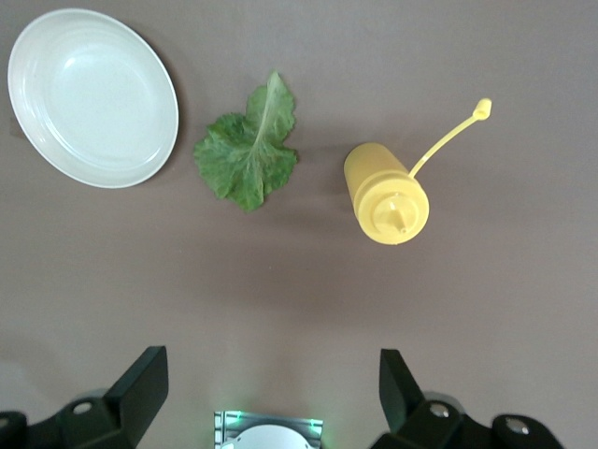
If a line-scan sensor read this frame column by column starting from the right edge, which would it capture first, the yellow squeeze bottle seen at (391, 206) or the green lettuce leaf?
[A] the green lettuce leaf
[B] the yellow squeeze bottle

B

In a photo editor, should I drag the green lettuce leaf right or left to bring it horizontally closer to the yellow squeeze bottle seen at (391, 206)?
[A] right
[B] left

A

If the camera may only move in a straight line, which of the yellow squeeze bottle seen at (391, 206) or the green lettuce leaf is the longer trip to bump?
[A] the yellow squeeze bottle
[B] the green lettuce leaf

B

